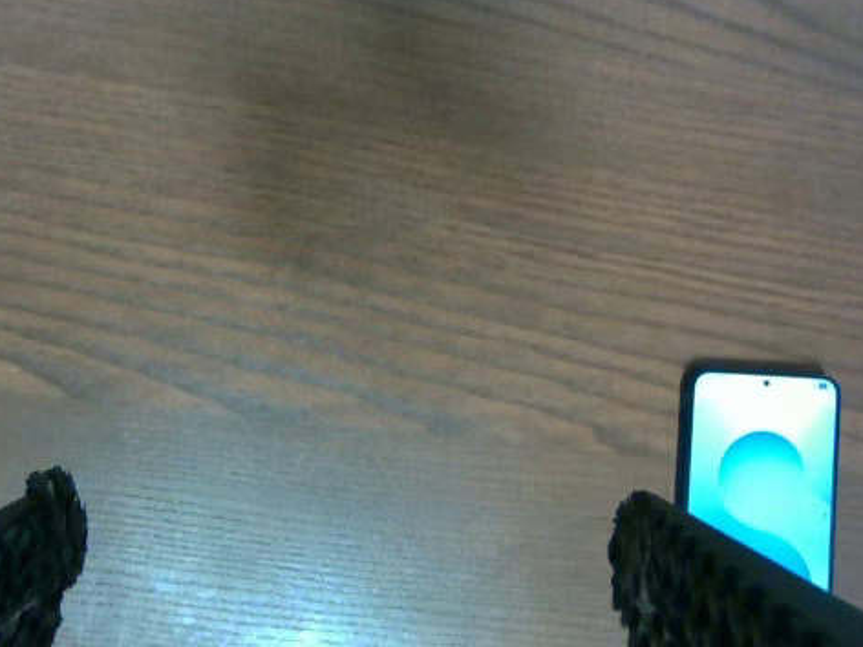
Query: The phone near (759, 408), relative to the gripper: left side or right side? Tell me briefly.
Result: right
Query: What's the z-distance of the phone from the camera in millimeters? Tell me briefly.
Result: Depth: 276mm.
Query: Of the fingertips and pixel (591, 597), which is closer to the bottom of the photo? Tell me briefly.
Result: Pixel (591, 597) is closer to the bottom edge than the fingertips.
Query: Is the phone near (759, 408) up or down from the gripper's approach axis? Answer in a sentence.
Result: You'd move down.
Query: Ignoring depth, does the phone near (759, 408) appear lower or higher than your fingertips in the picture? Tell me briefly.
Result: In the picture, the phone near (759, 408) appears higher than the fingertips.
